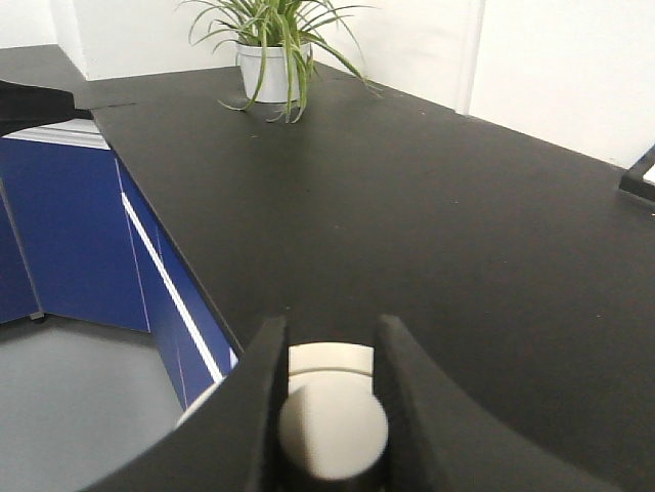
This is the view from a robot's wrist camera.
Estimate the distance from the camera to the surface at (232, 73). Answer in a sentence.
Along the camera's viewing axis, the surface at (232, 73) is 149.6 cm out.

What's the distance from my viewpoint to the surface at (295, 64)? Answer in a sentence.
Relative to the camera, the surface at (295, 64) sits at a depth of 119.6 cm.

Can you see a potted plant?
yep

